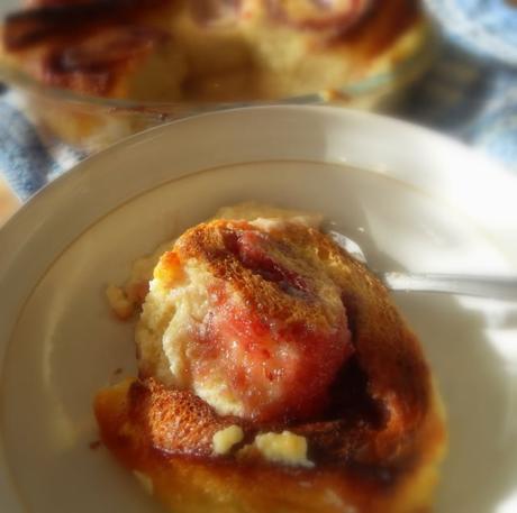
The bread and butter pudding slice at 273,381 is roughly 95 mm across.
